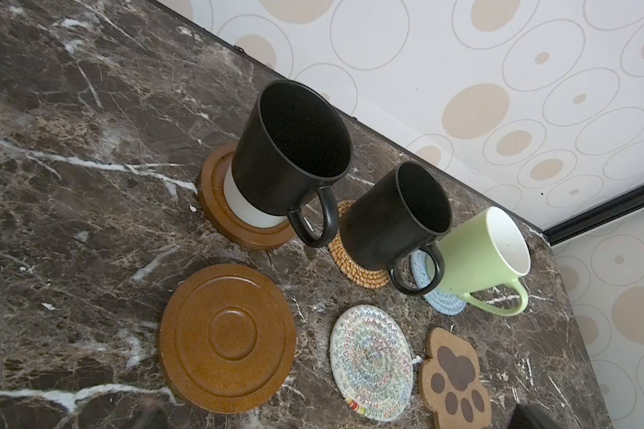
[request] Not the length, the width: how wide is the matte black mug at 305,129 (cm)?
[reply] 8.6 cm
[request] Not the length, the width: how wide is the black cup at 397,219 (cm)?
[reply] 11.4 cm
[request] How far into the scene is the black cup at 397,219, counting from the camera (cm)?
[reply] 33.2 cm
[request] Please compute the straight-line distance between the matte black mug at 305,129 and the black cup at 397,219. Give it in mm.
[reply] 117 mm
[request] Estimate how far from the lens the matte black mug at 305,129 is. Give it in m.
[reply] 0.313 m
